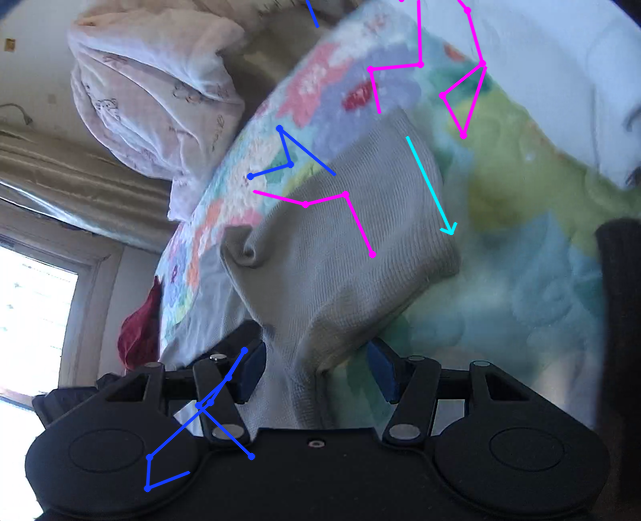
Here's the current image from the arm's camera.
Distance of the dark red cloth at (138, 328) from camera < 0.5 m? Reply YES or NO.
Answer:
NO
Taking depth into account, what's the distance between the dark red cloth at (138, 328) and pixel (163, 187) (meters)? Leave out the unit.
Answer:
0.834
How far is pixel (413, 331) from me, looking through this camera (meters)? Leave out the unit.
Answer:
0.155
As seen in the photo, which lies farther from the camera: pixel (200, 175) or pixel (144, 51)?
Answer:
pixel (200, 175)
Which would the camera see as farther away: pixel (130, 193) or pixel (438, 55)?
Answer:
pixel (130, 193)
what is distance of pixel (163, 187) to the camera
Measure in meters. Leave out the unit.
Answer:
1.238
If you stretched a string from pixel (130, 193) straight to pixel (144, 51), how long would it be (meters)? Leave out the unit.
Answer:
0.886
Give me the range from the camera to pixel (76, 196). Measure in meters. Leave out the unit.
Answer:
0.927
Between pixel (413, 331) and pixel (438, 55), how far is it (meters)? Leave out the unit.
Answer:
0.224
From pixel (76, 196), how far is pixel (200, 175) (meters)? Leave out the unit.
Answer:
0.830
